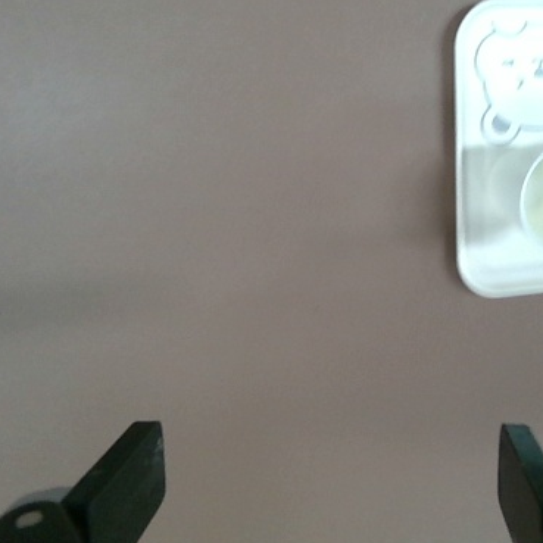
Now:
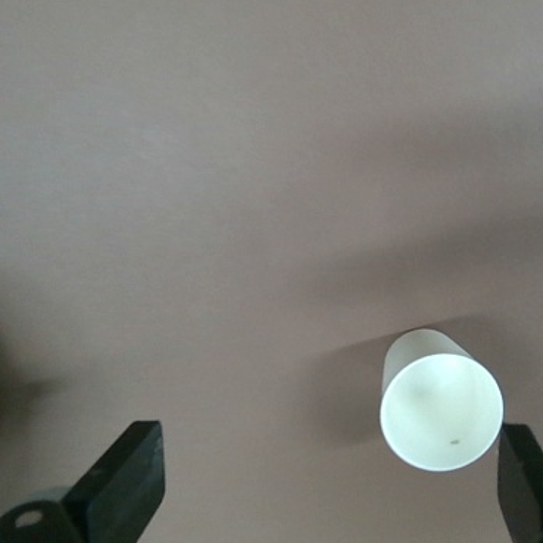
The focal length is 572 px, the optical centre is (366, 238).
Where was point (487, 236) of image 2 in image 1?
[151, 298]
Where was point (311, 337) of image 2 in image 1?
out of view
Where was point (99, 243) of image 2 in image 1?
out of view
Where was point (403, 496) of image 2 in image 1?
out of view
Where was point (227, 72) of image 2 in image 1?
out of view
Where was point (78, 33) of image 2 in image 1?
out of view
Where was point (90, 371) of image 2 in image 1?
out of view
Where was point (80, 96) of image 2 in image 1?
out of view
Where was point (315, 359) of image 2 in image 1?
out of view
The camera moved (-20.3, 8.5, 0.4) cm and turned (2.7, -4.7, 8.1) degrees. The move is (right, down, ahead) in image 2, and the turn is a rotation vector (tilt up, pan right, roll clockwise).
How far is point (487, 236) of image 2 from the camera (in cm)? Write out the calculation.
Same point in image 1: (151, 298)
Lens distortion: small
Corrected for the turn = (151, 298) rotated by (-2.7, 4.7, -8.1) degrees = (214, 349)
Disparity in x = 214 − 487 = -273 px
Pixels from centre = 214 − 366 = -152 px
Depth = (focal length × move right − pixels from centre × move ahead) / disparity = (572 × (-20.3) − (-152) × 0.4) / (-273) = (-11611.6 − (-60.8)) / (-273) = -11550.8 / (-273) = 42.3 cm
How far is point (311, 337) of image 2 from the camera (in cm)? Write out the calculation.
Same point in image 1: out of view, so can't triangulate
Depth ≈ 41.7 cm
